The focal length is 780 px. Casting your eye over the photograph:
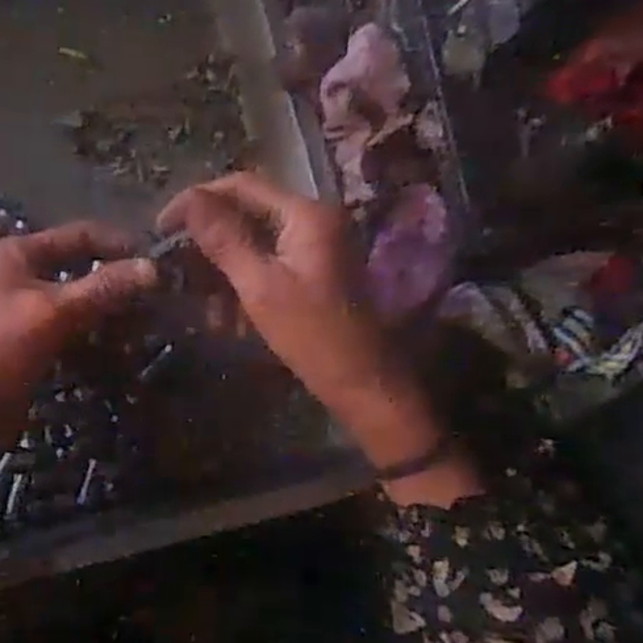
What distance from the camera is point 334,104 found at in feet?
1.316

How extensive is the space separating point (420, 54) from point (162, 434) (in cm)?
23.1

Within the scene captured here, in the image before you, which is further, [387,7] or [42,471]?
[387,7]

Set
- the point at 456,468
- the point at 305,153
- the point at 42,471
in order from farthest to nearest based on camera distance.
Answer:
the point at 305,153, the point at 42,471, the point at 456,468

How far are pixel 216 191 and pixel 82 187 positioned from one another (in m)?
0.136

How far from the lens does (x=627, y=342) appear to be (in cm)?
41.1

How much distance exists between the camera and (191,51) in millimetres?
456

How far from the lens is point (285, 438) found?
395 millimetres

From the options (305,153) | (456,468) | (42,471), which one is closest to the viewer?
(456,468)

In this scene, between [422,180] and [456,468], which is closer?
[456,468]

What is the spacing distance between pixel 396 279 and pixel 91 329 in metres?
0.161

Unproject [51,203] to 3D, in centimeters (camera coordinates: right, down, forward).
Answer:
(-15.3, -6.7, 42.7)

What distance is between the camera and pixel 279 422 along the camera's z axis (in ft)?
1.308

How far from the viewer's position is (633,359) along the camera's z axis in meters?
0.404

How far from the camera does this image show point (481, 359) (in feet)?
1.264

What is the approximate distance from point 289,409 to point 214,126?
0.171m

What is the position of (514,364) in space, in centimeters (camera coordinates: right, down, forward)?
(9.0, 2.2, 39.2)

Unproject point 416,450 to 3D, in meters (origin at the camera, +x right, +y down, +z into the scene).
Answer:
(0.039, 0.055, 0.337)

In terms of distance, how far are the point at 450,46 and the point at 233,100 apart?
123 millimetres

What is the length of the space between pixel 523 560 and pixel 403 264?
0.152 meters

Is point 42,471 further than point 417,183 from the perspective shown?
No

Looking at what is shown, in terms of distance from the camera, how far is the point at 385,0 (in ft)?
1.371

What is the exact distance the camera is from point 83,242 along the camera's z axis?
0.340 m
